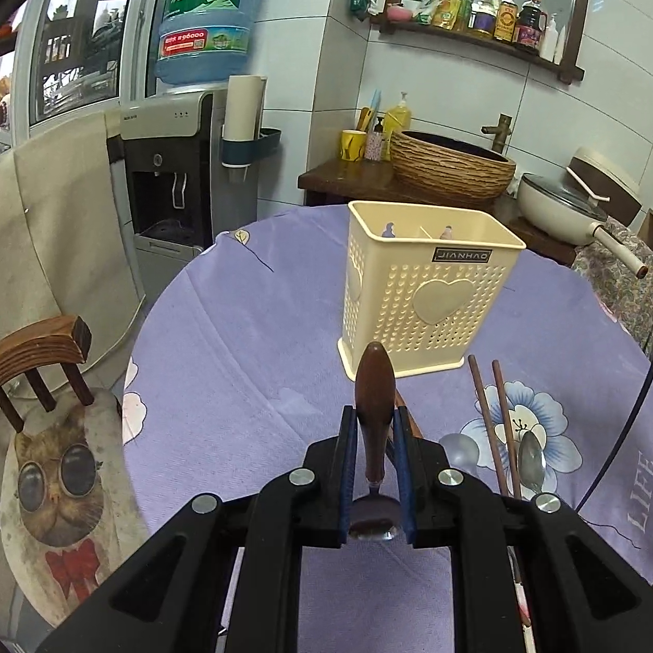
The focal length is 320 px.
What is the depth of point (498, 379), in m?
0.334
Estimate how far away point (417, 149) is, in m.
0.726
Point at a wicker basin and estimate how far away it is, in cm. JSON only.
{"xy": [452, 163], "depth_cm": 71.0}
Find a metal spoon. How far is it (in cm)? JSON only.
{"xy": [529, 460], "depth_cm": 24.9}
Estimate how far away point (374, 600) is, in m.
0.163
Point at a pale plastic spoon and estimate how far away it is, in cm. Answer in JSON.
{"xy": [457, 450], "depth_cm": 26.0}
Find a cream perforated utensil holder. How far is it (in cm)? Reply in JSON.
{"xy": [429, 288], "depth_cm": 24.6}
